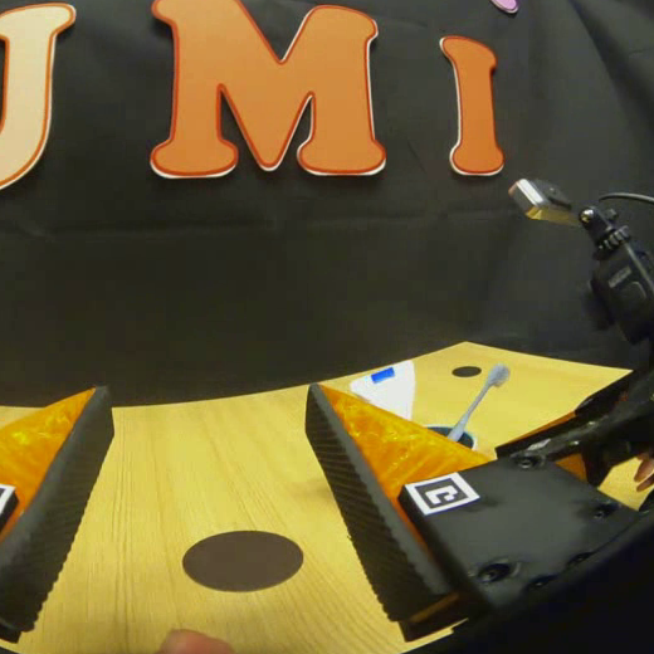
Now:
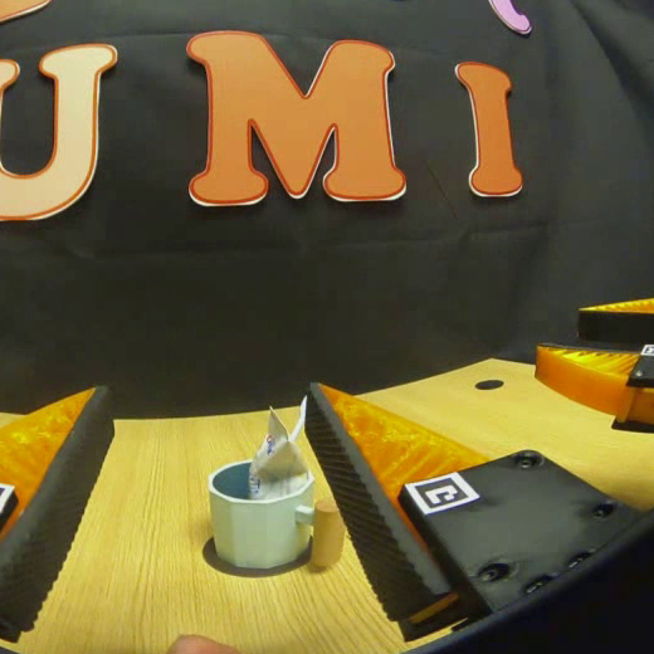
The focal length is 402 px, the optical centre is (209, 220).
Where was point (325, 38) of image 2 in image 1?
[303, 2]
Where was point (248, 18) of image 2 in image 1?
out of view
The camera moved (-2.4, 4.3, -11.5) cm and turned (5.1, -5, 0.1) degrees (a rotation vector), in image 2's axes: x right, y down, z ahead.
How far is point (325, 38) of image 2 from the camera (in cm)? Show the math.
Same point in image 1: (303, 2)
Lens distortion: too large to triangulate
Depth ≈ 69.5 cm
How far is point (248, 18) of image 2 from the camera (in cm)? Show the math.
Same point in image 1: out of view, so can't triangulate
Depth ≈ 67.9 cm
